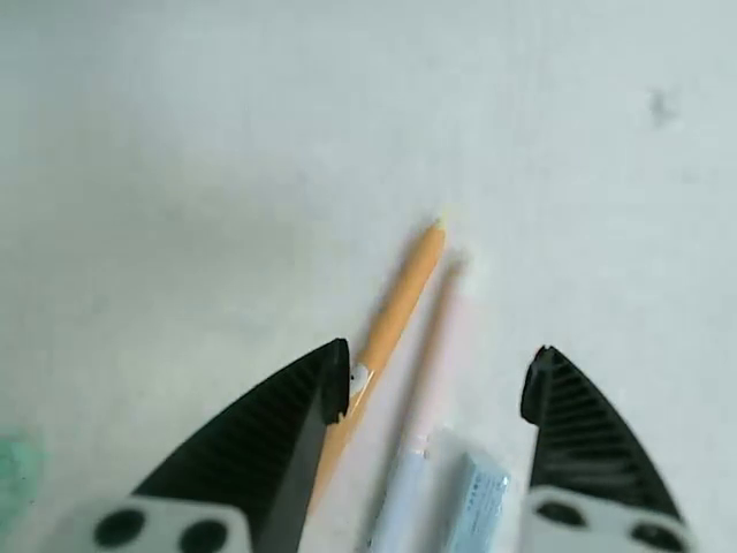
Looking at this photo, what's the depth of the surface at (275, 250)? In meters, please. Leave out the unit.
0.22

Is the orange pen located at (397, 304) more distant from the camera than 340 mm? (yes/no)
No

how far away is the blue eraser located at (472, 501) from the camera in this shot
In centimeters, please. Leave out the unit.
21

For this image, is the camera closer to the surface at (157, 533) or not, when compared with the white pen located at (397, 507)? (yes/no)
Yes

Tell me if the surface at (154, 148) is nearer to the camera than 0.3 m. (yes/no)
Yes

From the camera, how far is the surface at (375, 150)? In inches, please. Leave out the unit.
9

